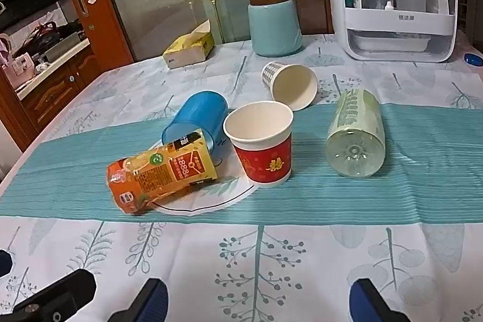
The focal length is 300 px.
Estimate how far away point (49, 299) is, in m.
0.105
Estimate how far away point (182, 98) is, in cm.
51.3
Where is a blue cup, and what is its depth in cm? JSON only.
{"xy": [205, 111], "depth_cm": 35.6}
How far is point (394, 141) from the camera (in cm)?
34.0
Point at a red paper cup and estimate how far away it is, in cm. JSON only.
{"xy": [258, 129], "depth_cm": 29.2}
